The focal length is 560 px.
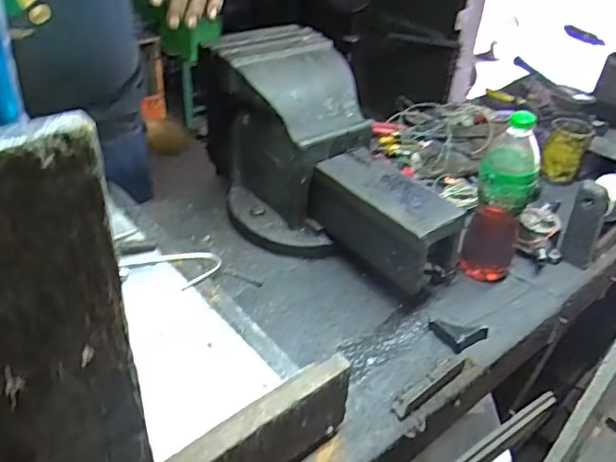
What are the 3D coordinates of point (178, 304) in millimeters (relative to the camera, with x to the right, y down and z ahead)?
(-176, 99, 755)

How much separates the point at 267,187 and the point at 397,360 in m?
0.353

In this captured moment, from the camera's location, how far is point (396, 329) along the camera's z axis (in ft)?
2.630

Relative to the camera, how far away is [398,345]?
775mm

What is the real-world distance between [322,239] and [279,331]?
0.608ft

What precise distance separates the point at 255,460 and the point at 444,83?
2.482 m

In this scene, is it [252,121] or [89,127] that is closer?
[89,127]

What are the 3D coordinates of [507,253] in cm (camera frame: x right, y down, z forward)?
(31.7, 3.5, 88.5)

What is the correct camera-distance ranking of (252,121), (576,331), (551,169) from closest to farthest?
(252,121) < (551,169) < (576,331)

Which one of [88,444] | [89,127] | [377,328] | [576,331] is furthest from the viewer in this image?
[576,331]

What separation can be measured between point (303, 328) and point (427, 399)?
0.618 ft

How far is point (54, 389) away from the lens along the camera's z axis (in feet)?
1.087

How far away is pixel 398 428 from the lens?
65.9 centimetres

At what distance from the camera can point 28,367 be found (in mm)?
312

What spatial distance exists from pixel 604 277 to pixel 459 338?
0.361m

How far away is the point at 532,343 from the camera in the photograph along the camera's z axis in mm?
839

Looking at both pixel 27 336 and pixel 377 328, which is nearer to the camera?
pixel 27 336

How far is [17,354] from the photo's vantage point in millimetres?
304

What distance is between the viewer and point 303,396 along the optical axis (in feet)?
1.806

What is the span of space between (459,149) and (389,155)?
0.155 m

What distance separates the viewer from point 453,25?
2.606 m

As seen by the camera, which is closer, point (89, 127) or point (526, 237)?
point (89, 127)

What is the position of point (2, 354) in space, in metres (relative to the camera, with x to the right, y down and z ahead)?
(-0.163, 0.066, 0.297)
